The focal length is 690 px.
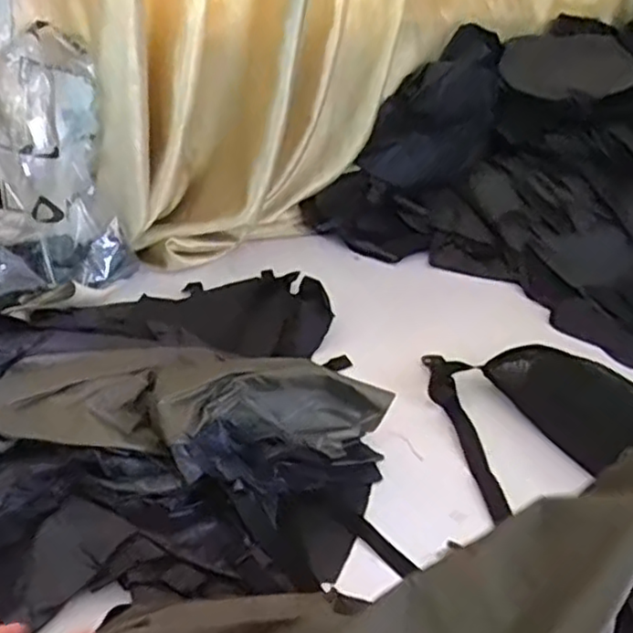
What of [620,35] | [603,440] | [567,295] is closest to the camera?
[603,440]

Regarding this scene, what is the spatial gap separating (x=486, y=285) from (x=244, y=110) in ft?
1.566

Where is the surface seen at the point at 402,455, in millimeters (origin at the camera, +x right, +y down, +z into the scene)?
(95, 154, 762)

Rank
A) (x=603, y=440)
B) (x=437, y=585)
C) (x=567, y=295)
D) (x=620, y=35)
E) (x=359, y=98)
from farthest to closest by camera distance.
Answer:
(x=620, y=35) > (x=359, y=98) > (x=567, y=295) > (x=603, y=440) > (x=437, y=585)

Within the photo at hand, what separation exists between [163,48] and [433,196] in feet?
1.809

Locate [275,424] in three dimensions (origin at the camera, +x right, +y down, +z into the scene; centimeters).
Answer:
(-4.2, 10.9, 69.5)

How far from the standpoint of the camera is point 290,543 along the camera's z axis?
64.2 cm

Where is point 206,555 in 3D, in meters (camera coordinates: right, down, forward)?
(-0.098, 0.213, 0.609)

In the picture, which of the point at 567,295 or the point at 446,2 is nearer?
the point at 567,295

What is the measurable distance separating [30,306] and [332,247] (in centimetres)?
51.7

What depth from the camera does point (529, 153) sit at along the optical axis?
128.0cm

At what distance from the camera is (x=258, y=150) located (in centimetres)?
107.2

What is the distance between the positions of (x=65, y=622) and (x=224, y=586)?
13.1 centimetres

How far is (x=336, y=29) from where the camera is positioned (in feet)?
3.603

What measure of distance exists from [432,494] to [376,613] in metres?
0.376

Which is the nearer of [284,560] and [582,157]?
[284,560]

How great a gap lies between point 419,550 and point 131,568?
26.6 centimetres

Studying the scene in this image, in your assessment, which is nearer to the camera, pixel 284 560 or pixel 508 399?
pixel 284 560

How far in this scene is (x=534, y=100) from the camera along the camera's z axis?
1.362m

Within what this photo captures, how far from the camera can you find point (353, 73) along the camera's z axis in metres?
1.150

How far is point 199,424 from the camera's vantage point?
2.129 feet

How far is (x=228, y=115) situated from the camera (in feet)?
3.523

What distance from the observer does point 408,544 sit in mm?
658
